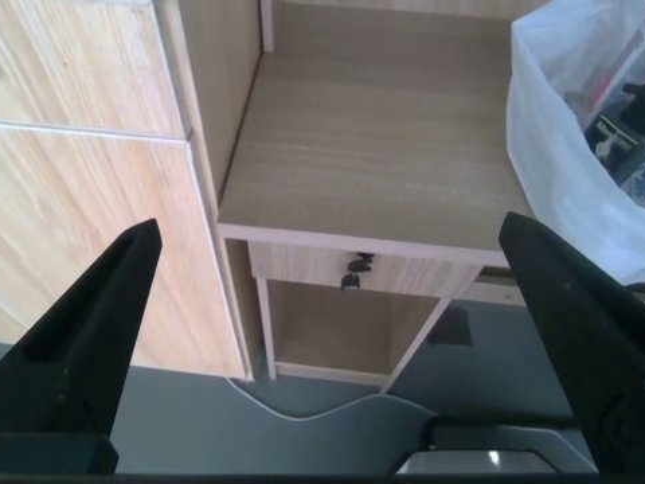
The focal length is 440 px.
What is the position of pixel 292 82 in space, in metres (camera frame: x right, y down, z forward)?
(-0.045, -0.229, 0.647)

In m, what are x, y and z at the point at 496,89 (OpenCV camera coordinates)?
(0.251, -0.222, 0.675)

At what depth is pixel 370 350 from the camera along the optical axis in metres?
1.060

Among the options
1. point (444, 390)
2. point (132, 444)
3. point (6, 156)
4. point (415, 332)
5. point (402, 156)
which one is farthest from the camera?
point (444, 390)

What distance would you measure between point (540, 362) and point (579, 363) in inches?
49.45

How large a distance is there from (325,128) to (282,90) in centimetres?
9.6

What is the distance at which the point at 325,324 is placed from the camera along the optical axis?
108.3 cm

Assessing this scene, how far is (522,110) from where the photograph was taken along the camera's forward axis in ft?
1.780

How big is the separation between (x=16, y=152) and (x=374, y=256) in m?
0.411

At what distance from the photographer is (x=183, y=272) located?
0.624 m

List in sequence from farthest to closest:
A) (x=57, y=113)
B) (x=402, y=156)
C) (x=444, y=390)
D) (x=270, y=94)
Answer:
(x=444, y=390) → (x=270, y=94) → (x=402, y=156) → (x=57, y=113)

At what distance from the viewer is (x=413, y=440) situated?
1073mm

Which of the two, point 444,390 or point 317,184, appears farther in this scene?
point 444,390

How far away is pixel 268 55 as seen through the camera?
2.221ft

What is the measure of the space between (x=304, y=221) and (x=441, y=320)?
85.5 centimetres

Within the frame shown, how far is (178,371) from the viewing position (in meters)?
1.117

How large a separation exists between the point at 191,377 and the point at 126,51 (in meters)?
0.940

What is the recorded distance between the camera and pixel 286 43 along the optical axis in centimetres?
70.0

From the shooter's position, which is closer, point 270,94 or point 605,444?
point 605,444

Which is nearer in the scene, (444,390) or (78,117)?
(78,117)

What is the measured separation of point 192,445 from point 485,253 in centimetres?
85.0

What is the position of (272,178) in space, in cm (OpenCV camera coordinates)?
(-6.2, -7.7, 54.2)

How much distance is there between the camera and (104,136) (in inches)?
16.21
